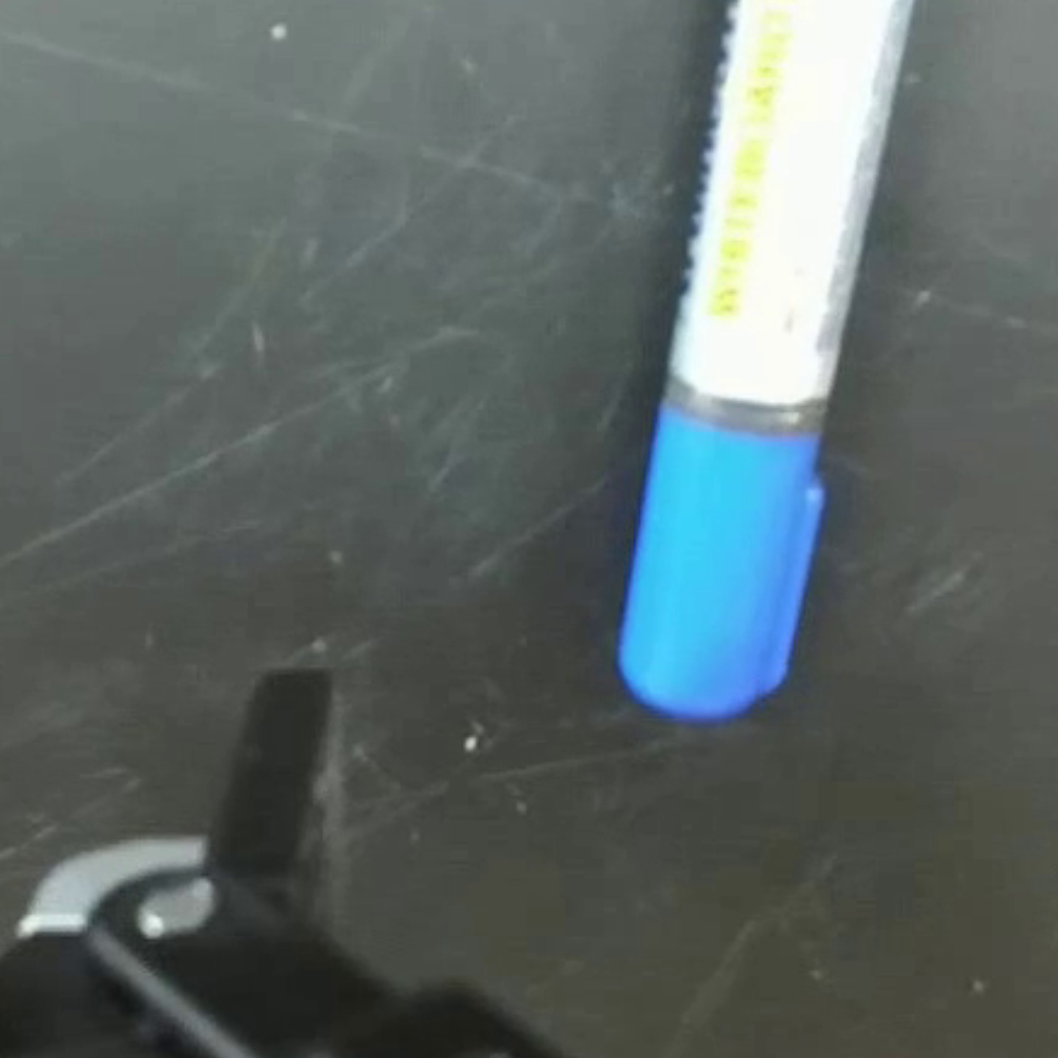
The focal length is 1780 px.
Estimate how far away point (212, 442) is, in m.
0.21
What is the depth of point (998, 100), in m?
0.20
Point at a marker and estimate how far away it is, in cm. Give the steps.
Position in the image: (772, 379)
Endpoints: (707, 163), (869, 194)
Size in the image = √((869 - 707)² + (194 - 163)²) = 165 px
Physical size ≈ 1.7 cm
Distance from the camera = focal length · physical size / size in the image = 1780 · 1.7 / 165 = 18.3 cm
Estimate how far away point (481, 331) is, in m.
0.21
